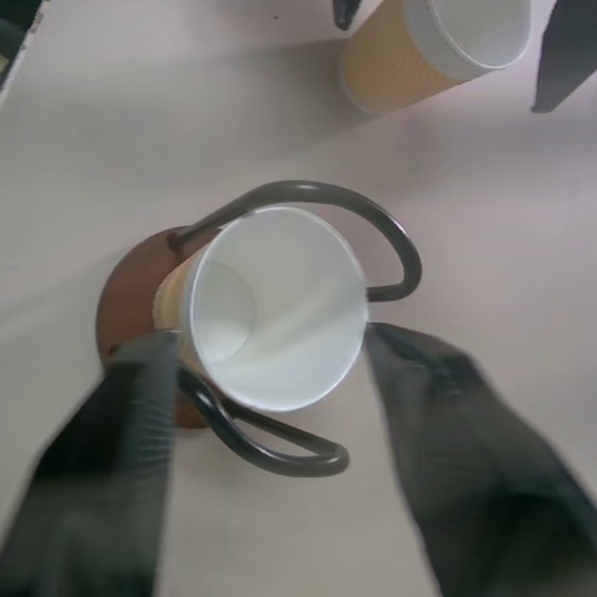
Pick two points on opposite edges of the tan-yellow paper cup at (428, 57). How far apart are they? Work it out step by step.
Real span: about 9.6 cm
Opposite edges: (342, 57), (520, 57)
Span in the image = 520 - 342 = 178 px
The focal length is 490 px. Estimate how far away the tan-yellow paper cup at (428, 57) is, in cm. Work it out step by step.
Distance from the camera = focal length * real span / span in the image = 490 * 9.6 / 178 = 26.4 cm
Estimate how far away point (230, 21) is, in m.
0.296
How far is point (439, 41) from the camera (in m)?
0.239
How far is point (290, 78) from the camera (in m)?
0.309
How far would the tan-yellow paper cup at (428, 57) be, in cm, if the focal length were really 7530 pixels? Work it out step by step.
Distance from the camera = focal length * real span / span in the image = 7530 * 9.6 / 178 = 406.1 cm
